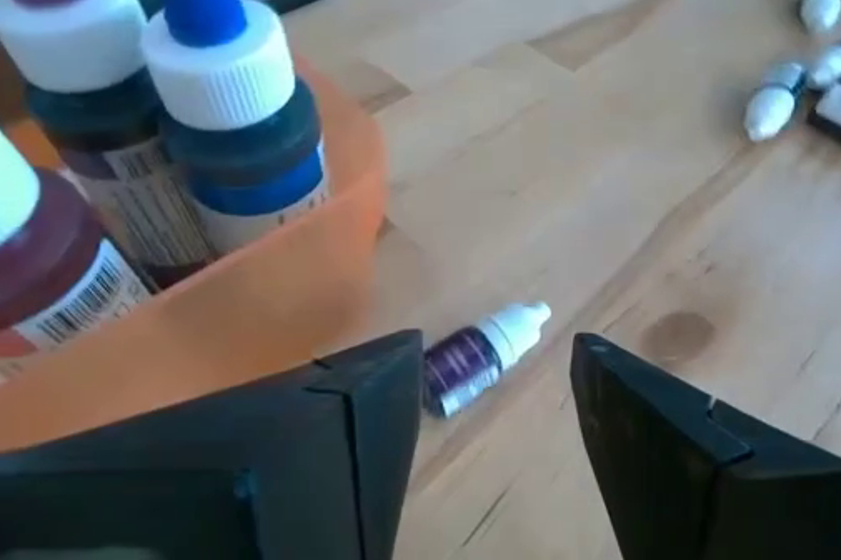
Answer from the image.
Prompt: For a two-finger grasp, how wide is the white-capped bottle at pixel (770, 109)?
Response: Just about 18 millimetres.

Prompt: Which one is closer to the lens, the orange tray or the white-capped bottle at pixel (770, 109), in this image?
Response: Closer: the orange tray

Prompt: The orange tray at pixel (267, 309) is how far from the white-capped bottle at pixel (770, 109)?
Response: Just about 221 millimetres.

